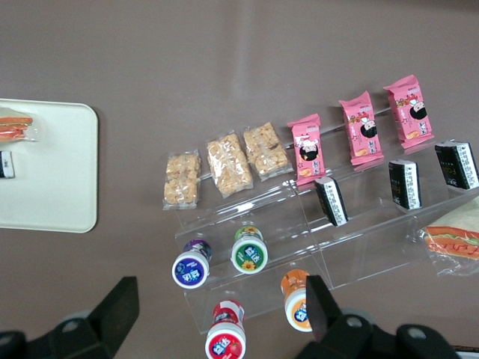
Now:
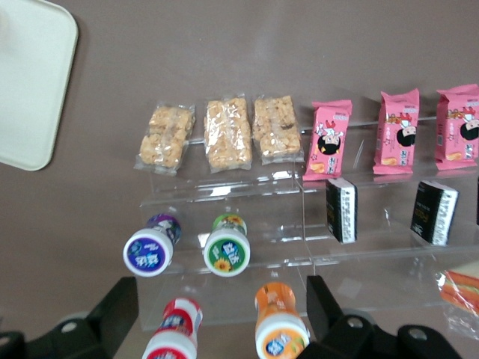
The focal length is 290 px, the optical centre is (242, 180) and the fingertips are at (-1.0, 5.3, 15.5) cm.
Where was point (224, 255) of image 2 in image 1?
[248, 257]
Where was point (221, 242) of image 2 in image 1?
[243, 248]
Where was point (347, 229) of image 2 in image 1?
[338, 214]
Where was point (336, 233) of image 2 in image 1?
[331, 220]
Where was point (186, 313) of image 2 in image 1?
[231, 310]
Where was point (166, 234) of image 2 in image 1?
[200, 253]
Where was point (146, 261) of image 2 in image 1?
[190, 276]
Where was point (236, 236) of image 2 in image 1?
[253, 241]
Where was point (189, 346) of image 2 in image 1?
[238, 330]
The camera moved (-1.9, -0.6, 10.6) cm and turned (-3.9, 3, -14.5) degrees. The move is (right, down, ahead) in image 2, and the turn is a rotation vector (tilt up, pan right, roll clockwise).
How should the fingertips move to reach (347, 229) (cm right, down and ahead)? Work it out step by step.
Same point in image 1: (338, 214)
Lens distortion: small
Without the rotation = (338, 214) rotated by (3.9, -3, 14.5) degrees = (312, 214)
Disparity in x = 312 - 347 = -35 px
Pixels from centre = 312 - 242 = 70 px
Depth = (focal length * move right - pixels from centre * move ahead) / disparity = (290 * (-1.9) - 70 * 10.6) / (-35) = (-551 - 742) / (-35) = -1293 / (-35) = 36.9 cm
Right of the camera = (x - centre x) * depth / focal length = (347 - 242) * 36.9 / 290 = 13.4 cm
Down from the camera = (y - centre y) * depth / focal length = (229 - 180) * 36.9 / 290 = 6.2 cm
From the fingertips = (right, down, depth) - fingertips = (13.4, 6.2, 36.9) - (-1.0, 5.3, 15.5) = (14.4, 0.9, 21.4) cm
If I closed now, would that point be between the fingertips? no
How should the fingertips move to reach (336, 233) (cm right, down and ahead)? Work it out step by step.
Same point in image 1: (331, 220)
Lens distortion: small
Without the rotation = (331, 220) rotated by (3.9, -3, 14.5) degrees = (304, 218)
Disparity in x = 304 - 336 = -32 px
Pixels from centre = 304 - 242 = 62 px
Depth = (focal length * move right - pixels from centre * move ahead) / disparity = (290 * (-1.9) - 62 * 10.6) / (-32) = (-551 - 657.2) / (-32) = -1208.2 / (-32) = 37.8 cm
Right of the camera ≈ 12.3 cm
Down from the camera ≈ 7.1 cm
From the fingertips = (right, down, depth) - fingertips = (12.3, 7.1, 37.8) - (-1.0, 5.3, 15.5) = (13.3, 1.8, 22.3) cm
If I closed now, would that point be between the fingertips? no
